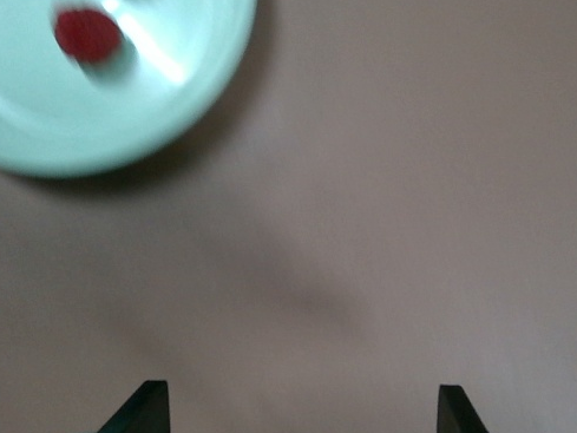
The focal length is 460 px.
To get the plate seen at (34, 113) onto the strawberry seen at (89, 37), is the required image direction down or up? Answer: Up.
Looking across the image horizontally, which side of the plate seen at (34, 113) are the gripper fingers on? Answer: Right.
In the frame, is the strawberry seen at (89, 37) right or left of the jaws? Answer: Left.
